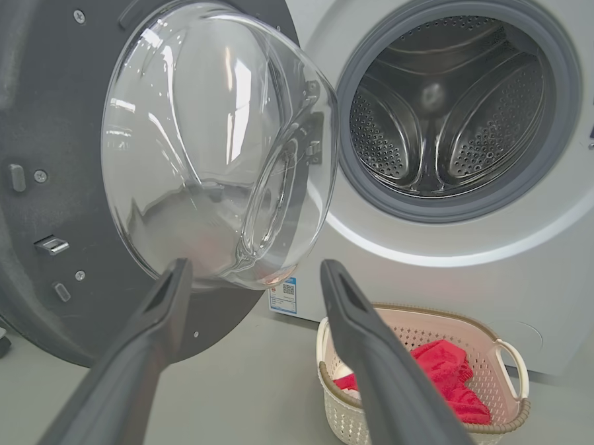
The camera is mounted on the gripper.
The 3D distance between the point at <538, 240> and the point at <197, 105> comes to 49.0 centimeters.
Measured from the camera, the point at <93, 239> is 16.9 centimeters away.
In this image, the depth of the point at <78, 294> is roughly 16.5 centimeters.
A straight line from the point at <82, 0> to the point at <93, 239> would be 12.1 centimeters long.
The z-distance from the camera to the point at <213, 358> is 55.4 centimeters.
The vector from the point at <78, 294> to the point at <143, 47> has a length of 14.4 centimeters.
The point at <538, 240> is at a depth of 47.2 centimeters.
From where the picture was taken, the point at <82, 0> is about 14.7 centimeters away.
